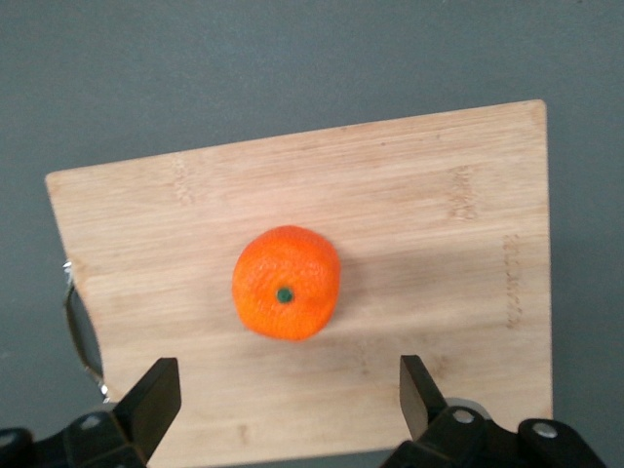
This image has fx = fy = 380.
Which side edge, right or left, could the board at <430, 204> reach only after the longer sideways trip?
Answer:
left
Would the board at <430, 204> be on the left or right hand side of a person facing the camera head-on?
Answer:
left
